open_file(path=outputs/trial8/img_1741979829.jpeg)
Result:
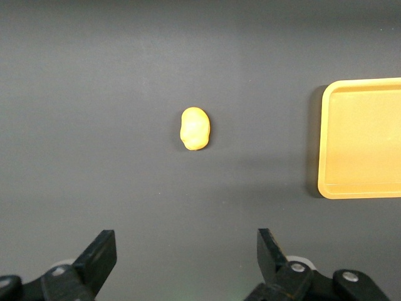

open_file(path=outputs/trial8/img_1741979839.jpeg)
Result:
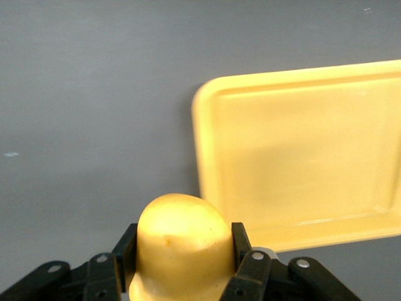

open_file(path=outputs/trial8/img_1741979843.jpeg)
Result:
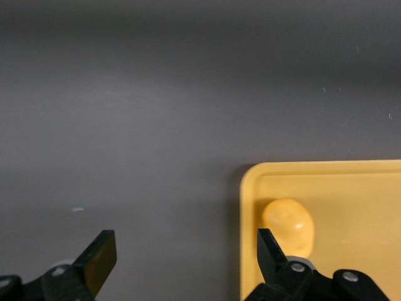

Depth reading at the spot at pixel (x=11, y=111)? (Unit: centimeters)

Approximately 36.5 centimetres.

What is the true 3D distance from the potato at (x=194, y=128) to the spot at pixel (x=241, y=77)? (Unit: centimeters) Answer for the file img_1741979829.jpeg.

I get 15.8 centimetres.

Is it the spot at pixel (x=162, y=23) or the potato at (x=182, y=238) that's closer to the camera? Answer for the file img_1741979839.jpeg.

The potato at (x=182, y=238) sits closer.

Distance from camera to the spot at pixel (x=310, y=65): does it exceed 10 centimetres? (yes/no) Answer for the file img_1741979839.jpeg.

Yes.

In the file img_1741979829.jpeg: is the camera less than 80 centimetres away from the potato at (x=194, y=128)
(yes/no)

Yes.

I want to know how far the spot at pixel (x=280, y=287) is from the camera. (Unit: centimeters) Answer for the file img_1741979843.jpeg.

Around 8.8 centimetres.

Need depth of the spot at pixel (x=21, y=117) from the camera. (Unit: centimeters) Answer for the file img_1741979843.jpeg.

Depth: 36.6 centimetres.

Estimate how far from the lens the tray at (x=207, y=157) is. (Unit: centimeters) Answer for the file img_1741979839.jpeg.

Maybe 31.5 centimetres.

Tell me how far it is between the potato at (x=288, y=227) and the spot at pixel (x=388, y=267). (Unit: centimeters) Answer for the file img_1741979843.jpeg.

Around 19.3 centimetres, point to point.

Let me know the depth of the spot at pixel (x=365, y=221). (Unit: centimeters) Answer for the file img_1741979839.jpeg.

Its depth is about 38.4 centimetres.

